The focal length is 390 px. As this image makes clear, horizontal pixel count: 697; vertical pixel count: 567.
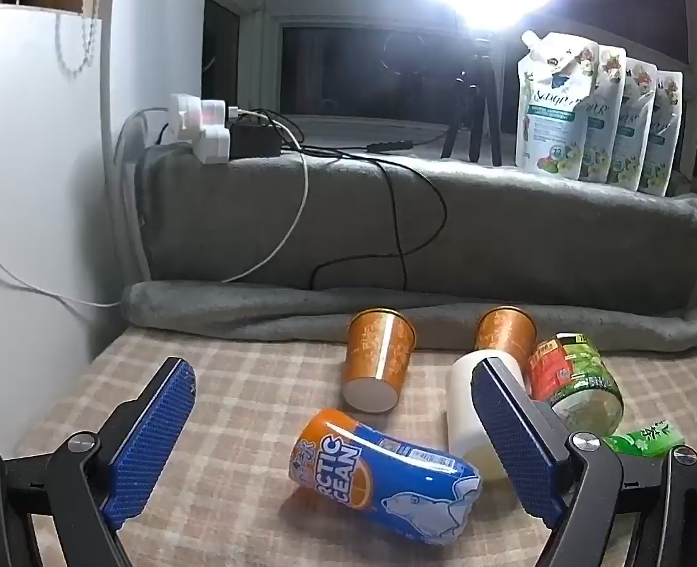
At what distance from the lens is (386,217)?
418mm

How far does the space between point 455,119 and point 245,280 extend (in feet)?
1.10

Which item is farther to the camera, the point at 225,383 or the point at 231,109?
the point at 231,109

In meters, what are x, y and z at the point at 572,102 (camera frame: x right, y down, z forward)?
(0.319, -0.247, 0.440)

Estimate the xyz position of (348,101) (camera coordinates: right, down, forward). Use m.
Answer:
(0.002, -0.546, 1.085)

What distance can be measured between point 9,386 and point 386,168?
0.46 m

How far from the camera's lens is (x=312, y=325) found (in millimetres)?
429

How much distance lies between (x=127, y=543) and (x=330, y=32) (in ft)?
3.97

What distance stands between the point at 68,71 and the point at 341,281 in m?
0.41

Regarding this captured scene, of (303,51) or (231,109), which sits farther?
(303,51)

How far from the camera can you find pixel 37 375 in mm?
314

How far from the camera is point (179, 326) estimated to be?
41.7 centimetres

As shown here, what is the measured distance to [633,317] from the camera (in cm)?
40.9

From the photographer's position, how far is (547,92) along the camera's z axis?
0.46 metres

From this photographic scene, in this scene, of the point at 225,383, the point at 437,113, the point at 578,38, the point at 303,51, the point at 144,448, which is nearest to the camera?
the point at 144,448

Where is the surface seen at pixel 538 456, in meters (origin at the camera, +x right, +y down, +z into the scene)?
(0.041, 0.038, 0.071)

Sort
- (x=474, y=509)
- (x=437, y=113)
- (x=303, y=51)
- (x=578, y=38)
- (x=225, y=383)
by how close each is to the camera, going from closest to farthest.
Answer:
1. (x=474, y=509)
2. (x=225, y=383)
3. (x=578, y=38)
4. (x=303, y=51)
5. (x=437, y=113)

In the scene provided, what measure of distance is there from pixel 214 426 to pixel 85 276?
0.26 meters

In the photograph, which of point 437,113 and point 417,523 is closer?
point 417,523

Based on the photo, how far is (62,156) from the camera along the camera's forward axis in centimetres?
32.9

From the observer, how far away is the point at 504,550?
21.3cm

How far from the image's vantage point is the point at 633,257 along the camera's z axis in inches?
16.43

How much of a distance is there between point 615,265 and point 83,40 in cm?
71.3
